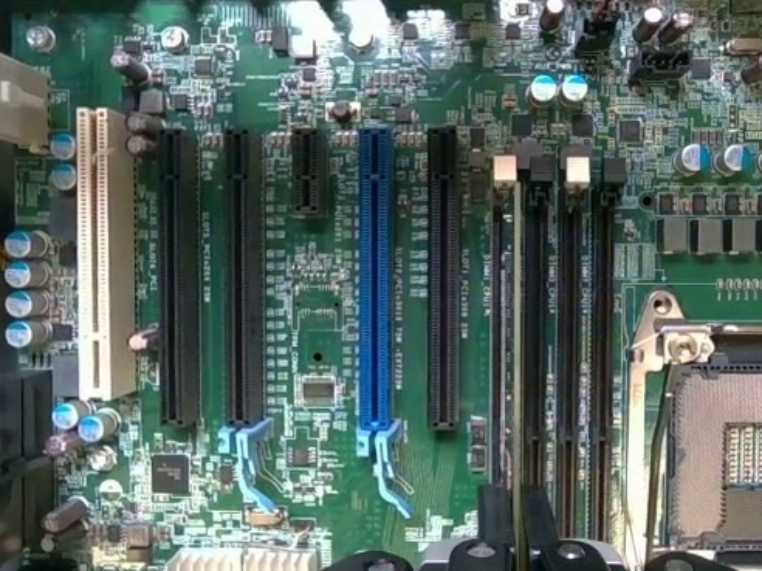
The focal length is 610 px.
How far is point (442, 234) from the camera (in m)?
0.185
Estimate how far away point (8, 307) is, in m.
0.182
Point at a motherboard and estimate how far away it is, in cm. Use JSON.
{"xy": [327, 98], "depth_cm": 19.0}
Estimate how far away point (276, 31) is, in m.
0.189
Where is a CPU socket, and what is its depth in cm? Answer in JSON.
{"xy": [747, 457], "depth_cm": 18.9}
